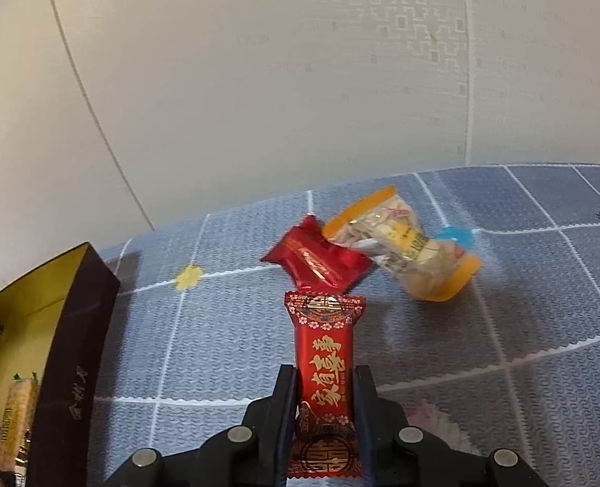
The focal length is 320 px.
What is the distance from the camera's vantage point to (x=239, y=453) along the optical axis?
0.216 ft

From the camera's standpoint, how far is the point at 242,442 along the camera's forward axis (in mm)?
69

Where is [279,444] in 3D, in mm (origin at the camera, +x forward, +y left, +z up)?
(71, 6, -53)

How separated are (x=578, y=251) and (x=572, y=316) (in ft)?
0.23

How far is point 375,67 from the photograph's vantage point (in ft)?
0.87

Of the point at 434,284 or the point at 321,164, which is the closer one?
the point at 434,284

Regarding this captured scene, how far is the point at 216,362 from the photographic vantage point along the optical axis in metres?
0.18

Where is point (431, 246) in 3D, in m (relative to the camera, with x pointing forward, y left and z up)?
(0.169, -0.075, 0.000)

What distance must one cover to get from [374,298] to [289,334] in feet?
0.19

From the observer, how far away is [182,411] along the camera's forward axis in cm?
15.8

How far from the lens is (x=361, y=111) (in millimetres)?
295

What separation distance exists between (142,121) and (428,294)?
31.0 centimetres

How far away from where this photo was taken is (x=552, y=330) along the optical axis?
0.14m

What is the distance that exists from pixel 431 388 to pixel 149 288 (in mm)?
231

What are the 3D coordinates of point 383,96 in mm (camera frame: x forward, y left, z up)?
(284, -80, 150)

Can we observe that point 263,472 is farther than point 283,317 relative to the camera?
No

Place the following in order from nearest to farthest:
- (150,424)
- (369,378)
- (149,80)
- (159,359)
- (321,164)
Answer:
(369,378)
(150,424)
(159,359)
(149,80)
(321,164)

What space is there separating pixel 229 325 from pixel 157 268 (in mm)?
113

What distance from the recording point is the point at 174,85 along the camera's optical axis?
26.5cm

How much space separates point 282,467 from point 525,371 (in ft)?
0.47

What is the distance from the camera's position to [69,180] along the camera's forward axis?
31.1 centimetres

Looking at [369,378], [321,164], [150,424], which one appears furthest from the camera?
[321,164]
